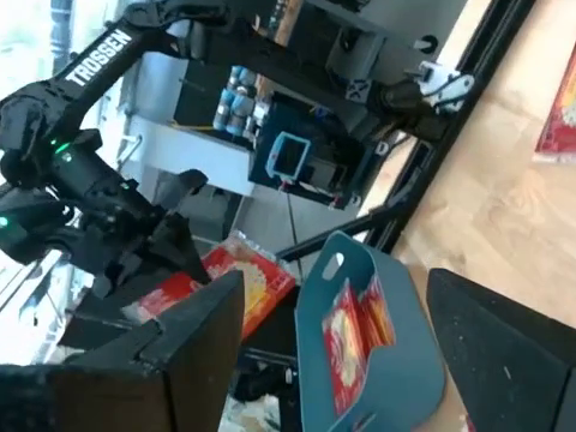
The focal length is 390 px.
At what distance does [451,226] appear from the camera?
0.528m

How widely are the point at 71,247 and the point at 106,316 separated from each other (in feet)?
8.250

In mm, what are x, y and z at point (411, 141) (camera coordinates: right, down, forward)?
(221, -134, 691)

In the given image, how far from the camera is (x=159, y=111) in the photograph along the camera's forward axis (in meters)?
4.491

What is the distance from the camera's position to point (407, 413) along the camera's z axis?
17.71 inches

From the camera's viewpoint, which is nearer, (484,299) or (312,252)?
(484,299)

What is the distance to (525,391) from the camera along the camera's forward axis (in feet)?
0.217

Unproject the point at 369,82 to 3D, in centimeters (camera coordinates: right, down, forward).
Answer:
(11.5, -18.8, 54.6)

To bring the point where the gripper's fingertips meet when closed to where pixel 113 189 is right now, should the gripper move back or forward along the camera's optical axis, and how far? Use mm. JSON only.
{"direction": "forward", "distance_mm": 293}

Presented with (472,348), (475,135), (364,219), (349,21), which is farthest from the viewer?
(349,21)

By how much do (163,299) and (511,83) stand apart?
497 millimetres

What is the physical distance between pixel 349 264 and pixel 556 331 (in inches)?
22.41

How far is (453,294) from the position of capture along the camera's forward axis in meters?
0.090

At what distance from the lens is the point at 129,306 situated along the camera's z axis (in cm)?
40.4

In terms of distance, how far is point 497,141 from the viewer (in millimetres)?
487

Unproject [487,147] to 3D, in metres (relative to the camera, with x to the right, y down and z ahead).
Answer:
(0.262, -0.090, 0.501)

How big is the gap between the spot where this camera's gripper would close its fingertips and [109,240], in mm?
307

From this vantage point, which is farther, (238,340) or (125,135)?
(125,135)

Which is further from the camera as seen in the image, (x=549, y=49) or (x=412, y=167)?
(x=412, y=167)

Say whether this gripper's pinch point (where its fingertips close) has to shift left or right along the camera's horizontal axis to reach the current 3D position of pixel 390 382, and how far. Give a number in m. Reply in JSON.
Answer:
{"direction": "right", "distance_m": 0.098}

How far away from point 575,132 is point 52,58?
13.832 feet

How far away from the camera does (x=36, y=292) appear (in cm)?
355.2

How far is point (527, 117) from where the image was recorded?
450 mm

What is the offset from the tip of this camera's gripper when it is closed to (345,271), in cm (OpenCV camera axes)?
(8.1, 7.3, 53.3)

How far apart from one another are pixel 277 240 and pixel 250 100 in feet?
6.135

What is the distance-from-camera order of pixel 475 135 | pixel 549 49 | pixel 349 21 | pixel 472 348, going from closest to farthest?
1. pixel 472 348
2. pixel 549 49
3. pixel 475 135
4. pixel 349 21

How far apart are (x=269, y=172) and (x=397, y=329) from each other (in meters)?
2.230
